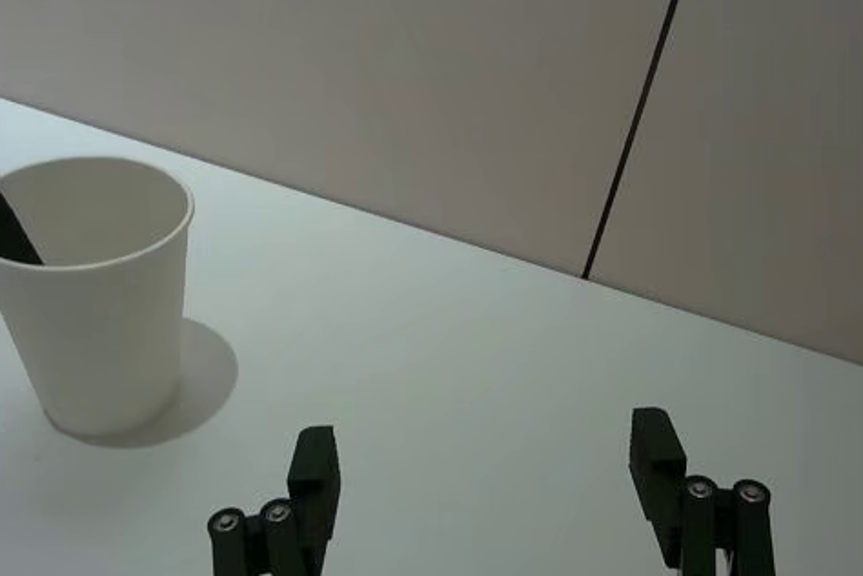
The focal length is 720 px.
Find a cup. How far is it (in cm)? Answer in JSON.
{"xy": [93, 318], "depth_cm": 28.8}
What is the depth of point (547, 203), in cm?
49.0
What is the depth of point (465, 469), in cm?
37.0
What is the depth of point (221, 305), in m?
0.432
